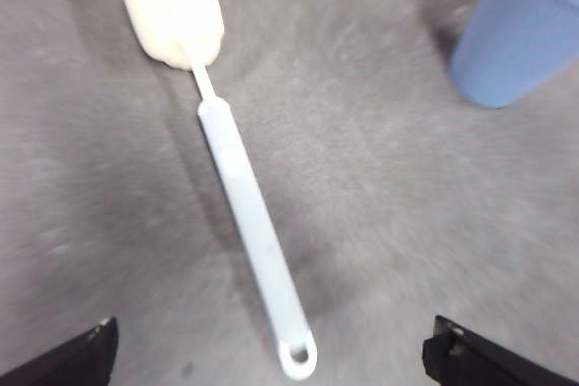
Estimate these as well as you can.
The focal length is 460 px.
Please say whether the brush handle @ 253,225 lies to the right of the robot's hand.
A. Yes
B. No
B
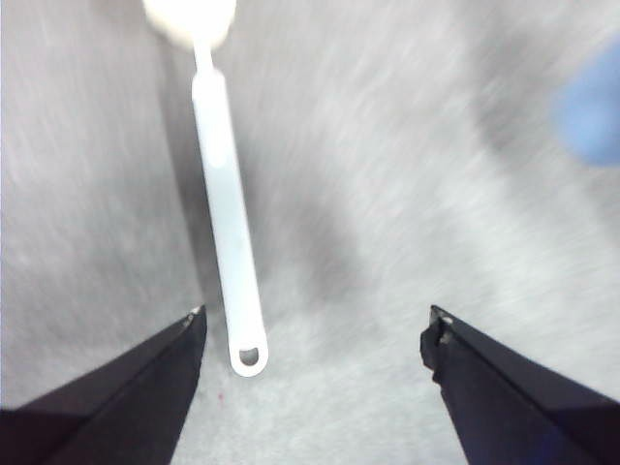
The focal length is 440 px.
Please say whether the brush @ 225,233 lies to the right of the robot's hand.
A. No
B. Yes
A
